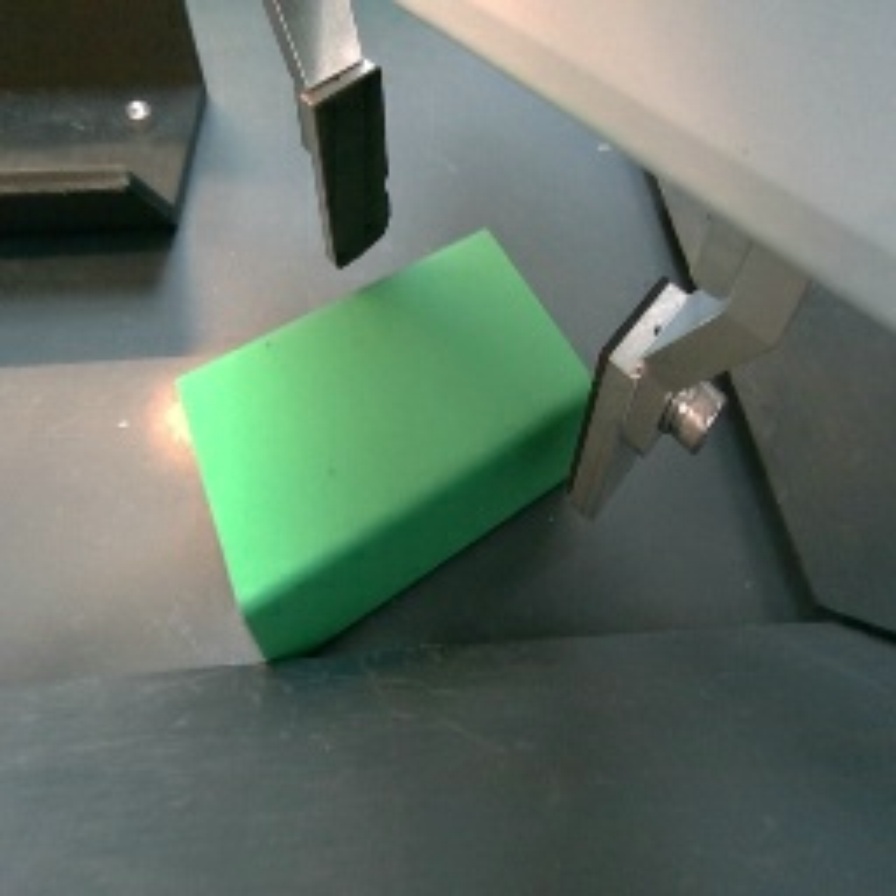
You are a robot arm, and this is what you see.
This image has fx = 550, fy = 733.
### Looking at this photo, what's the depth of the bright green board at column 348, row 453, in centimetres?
13.7 centimetres.

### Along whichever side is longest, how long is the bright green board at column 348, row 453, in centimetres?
9.8 centimetres.

